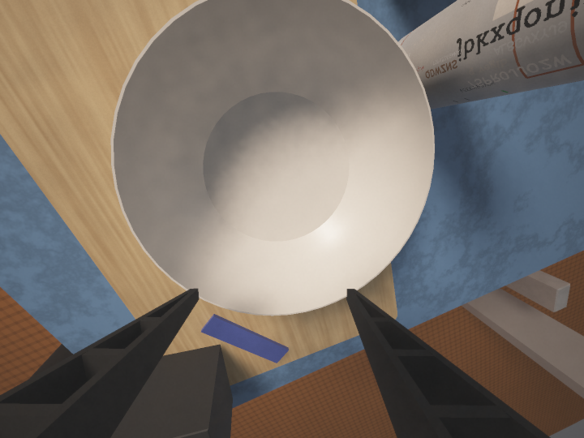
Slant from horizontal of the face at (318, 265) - 56°
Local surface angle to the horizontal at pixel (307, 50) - 55°
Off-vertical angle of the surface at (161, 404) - 0°
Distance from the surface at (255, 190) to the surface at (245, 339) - 15.3 cm
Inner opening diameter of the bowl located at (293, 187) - 17.2 cm
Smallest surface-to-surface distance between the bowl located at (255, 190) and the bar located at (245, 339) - 7.0 cm
